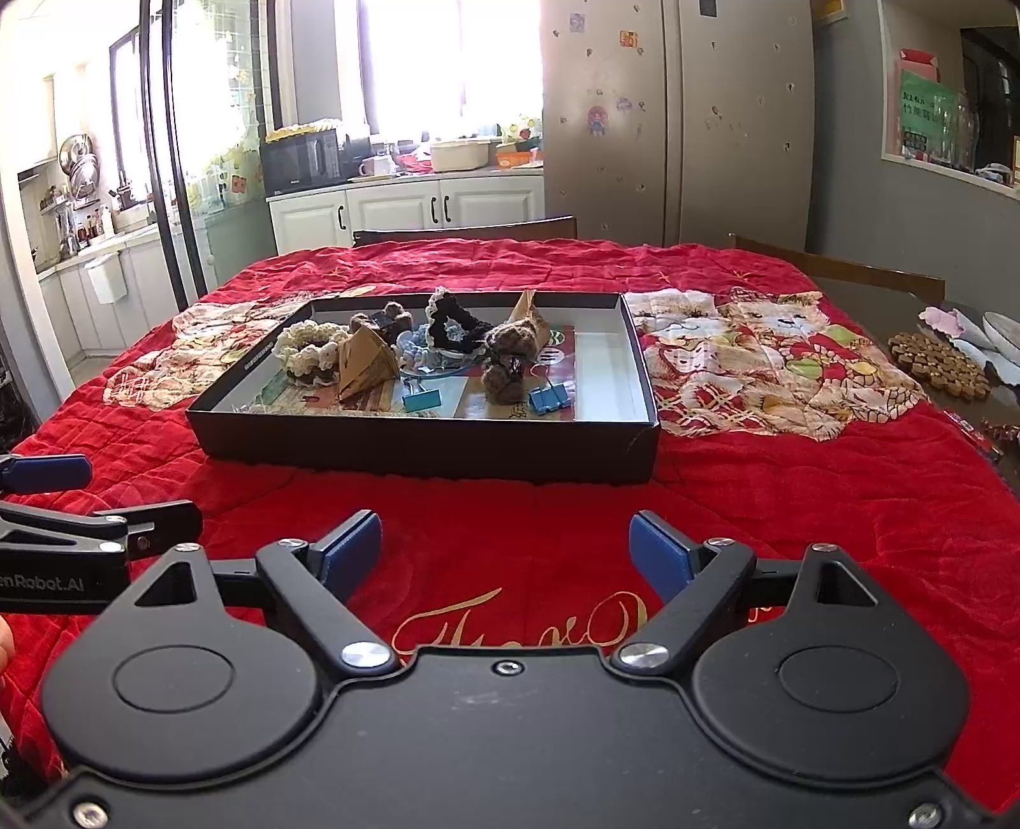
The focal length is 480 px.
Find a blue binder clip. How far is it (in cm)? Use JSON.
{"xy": [549, 399], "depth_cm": 33.1}
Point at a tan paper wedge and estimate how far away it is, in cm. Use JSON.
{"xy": [365, 361], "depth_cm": 34.8}
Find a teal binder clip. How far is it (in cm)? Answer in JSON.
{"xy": [422, 400], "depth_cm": 34.1}
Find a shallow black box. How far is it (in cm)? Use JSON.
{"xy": [421, 450], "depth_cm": 27.5}
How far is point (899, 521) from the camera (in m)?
0.215
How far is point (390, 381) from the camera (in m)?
0.381
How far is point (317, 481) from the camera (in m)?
0.285
